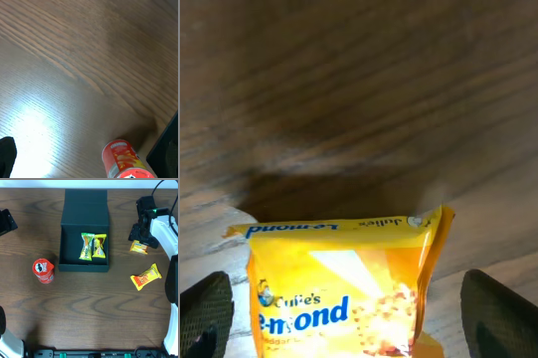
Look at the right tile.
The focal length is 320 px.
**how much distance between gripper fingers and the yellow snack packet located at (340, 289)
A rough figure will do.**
9 millimetres.

